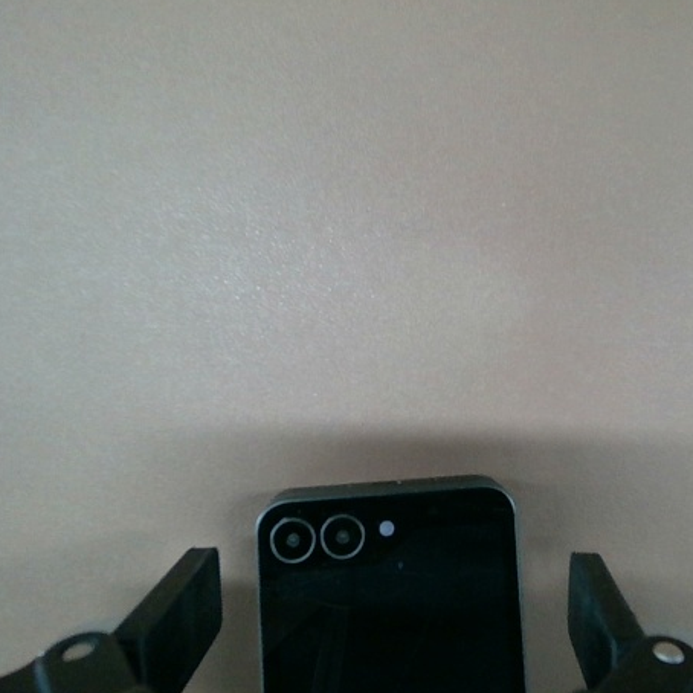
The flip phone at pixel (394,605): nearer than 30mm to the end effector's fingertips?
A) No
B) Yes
B)

